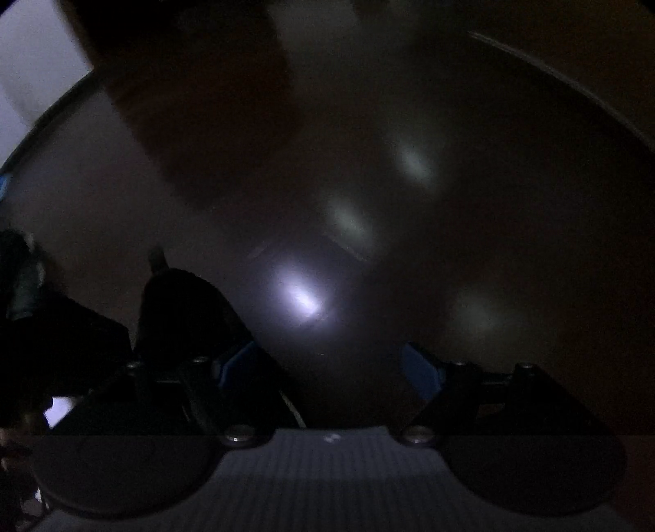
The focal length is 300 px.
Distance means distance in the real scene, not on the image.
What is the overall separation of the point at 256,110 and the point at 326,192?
262 millimetres

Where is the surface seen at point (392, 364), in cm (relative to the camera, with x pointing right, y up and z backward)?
(6.6, -9.0, -30.0)

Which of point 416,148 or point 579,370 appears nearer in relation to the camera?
point 579,370

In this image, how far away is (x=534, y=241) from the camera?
335 millimetres

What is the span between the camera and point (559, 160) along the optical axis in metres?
0.386

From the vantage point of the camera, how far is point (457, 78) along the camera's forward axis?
499 mm

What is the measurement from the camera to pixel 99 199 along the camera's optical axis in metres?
0.474

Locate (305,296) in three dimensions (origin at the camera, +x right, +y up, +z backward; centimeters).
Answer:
(-2.4, -2.4, -34.2)

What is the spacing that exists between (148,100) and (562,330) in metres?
0.998

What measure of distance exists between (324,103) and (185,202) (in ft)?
0.978

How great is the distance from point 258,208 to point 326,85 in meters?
0.317

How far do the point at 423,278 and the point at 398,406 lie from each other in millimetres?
141

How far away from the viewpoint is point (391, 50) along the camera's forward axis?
1.878 feet

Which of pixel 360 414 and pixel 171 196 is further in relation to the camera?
pixel 171 196

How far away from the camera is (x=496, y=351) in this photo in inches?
11.36

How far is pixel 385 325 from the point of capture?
31.8cm

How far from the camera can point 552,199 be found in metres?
0.357

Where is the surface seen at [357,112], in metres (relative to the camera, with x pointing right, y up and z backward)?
(0.052, 0.277, -0.472)

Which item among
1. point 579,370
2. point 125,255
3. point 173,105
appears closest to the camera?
point 579,370

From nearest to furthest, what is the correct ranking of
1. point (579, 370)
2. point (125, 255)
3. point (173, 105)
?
point (579, 370)
point (125, 255)
point (173, 105)

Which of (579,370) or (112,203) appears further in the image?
(112,203)

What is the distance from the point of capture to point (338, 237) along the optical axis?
1.214 ft

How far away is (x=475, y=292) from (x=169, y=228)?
423 mm
